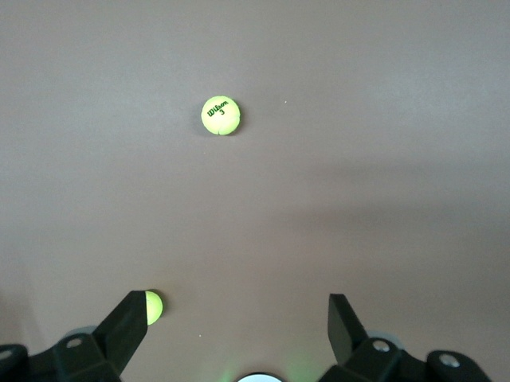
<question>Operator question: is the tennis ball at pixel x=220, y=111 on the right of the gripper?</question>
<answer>No.</answer>
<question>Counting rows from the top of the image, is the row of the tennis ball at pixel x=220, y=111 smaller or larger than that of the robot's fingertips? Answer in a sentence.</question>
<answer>The row number is smaller for the tennis ball at pixel x=220, y=111.</answer>
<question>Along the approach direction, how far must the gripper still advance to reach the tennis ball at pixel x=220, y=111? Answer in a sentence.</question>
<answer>The tennis ball at pixel x=220, y=111 lies ahead of the gripper tips, along the gripper axis, by 38.1 cm.</answer>
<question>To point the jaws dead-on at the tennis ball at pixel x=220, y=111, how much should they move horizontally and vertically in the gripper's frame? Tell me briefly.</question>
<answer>Move 5.4 cm left and 17.3 cm up.</answer>
